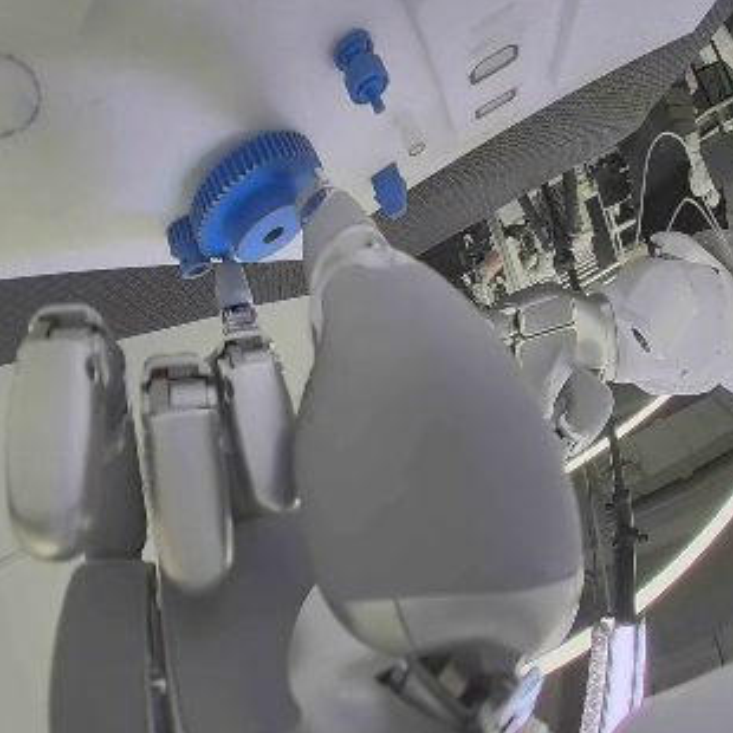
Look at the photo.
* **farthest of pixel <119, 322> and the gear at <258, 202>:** pixel <119, 322>
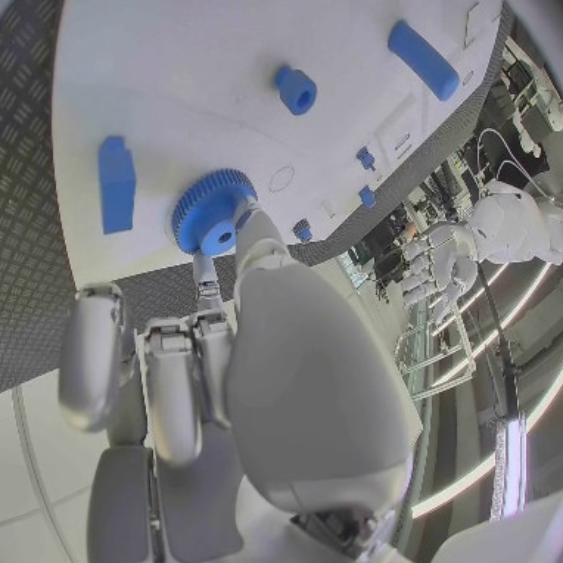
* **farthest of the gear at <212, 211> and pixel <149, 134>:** the gear at <212, 211>
